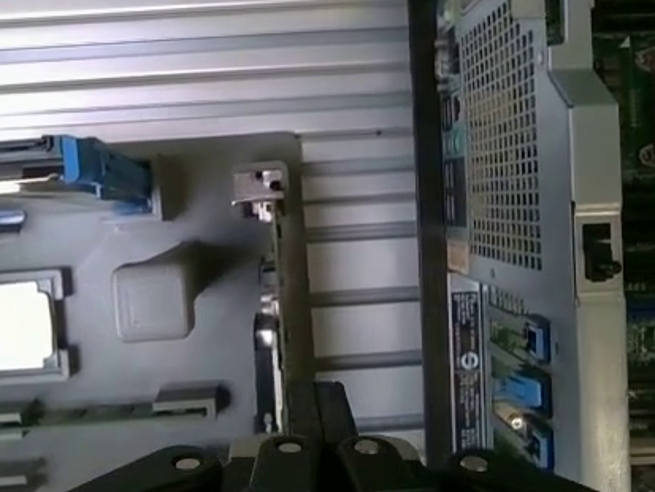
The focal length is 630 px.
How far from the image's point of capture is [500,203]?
284 millimetres

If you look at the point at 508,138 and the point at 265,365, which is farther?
the point at 265,365

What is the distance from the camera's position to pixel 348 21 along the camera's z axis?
1.227ft

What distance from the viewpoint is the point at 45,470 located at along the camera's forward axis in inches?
14.50

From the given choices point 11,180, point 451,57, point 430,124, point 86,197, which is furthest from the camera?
point 430,124

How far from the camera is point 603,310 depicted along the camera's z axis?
8.70 inches

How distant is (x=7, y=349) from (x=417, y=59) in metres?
0.288

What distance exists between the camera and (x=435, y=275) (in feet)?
1.215

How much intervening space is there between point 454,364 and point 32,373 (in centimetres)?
24.5

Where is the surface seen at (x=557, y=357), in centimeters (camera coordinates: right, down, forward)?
(8.2, 4.0, 23.7)

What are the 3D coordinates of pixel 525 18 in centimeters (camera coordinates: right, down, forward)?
(7.1, -8.2, 22.6)

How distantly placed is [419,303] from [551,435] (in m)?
0.152

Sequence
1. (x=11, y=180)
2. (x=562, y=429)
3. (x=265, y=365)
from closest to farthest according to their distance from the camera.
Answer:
(x=11, y=180), (x=562, y=429), (x=265, y=365)

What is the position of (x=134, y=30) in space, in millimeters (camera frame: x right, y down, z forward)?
(-117, -130, 363)

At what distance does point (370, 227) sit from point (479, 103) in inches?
4.35

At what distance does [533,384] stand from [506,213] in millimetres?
72

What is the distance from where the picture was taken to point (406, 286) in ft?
1.275

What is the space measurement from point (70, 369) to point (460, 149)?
256 millimetres

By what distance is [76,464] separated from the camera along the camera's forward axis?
37.0cm

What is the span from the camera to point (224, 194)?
36.8cm

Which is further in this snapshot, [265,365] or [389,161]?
[389,161]

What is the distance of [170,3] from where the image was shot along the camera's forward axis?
36.4 centimetres

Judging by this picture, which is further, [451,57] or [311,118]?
[311,118]
